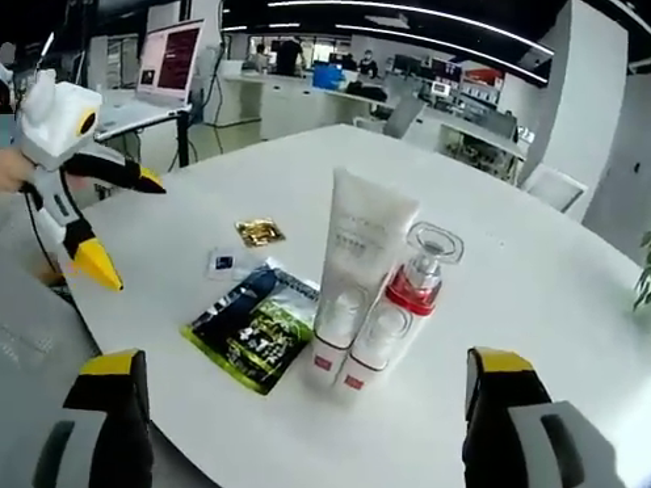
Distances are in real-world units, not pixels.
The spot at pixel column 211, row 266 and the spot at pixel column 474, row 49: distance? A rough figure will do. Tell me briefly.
5.8 metres
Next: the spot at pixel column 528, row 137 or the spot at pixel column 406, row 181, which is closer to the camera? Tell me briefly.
That's the spot at pixel column 406, row 181.
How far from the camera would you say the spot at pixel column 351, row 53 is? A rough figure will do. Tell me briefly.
About 4.5 metres from the camera.
